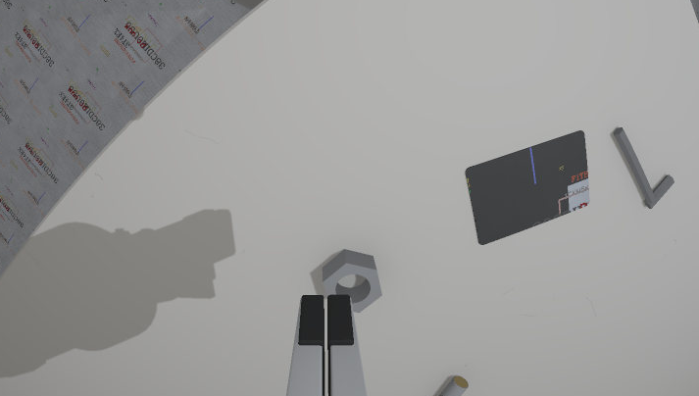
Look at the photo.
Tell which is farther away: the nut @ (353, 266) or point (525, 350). My answer is point (525, 350).
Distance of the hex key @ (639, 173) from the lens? The camera is 9.3 inches from the hex key @ (639, 173).
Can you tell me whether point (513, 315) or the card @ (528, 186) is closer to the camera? The card @ (528, 186), by the look of it.
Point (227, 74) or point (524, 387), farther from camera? Looks like point (524, 387).
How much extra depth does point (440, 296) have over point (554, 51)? by 2.1 inches
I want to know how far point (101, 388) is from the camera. The camera is 11.1 inches from point (101, 388).
